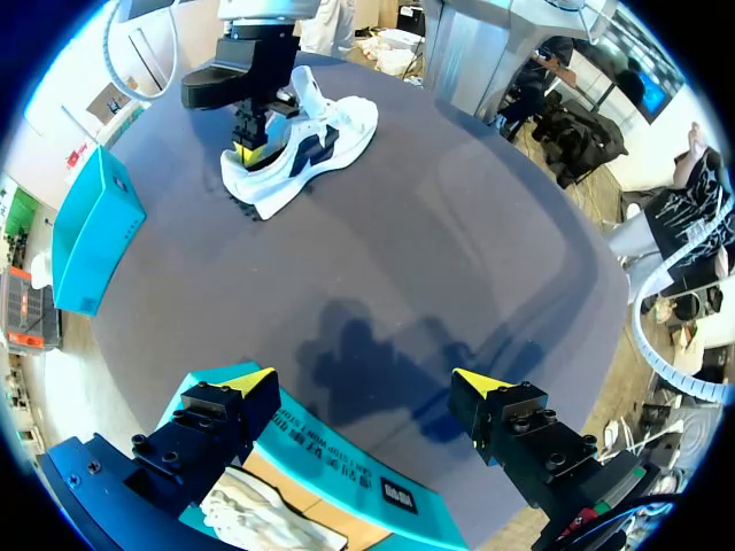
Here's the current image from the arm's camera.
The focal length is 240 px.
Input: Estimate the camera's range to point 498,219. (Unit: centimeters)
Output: ~36.0 centimeters
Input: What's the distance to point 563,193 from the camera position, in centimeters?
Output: ~38.4 centimeters
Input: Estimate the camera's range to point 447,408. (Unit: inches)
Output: ~11.7 inches
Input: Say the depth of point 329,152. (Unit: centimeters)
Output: ~33.9 centimeters
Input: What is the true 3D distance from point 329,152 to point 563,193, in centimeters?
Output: ~50.3 centimeters
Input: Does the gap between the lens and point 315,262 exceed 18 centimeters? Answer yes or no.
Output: yes
